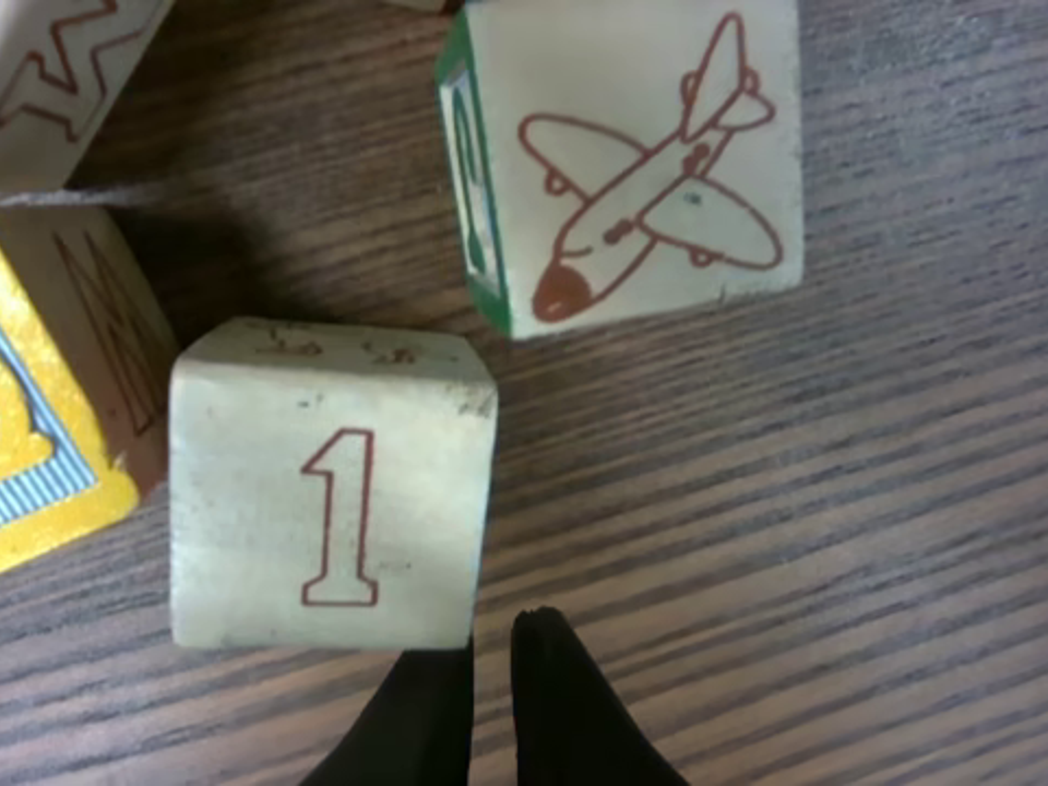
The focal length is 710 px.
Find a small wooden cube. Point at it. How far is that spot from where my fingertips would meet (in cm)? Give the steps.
Where the fingertips would meet: at (496, 645), depth: about 9.5 cm
Small wooden cube: at (332, 418), depth: about 6.5 cm
Forward = object depth - fingertip depth = 6.5 - 9.5 = -3.0 cm
Right of the fingertips: about -1.5 cm
Down from the fingertips: about -3.2 cm
Total distance = sqrt(forward^2 + right^2 + down^2) = sqrt((-3.0)^2 + (-1.5)^2 + (-3.2)^2) = 4.6 cm
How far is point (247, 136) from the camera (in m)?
0.085
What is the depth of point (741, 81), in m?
0.064
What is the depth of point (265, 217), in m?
0.088
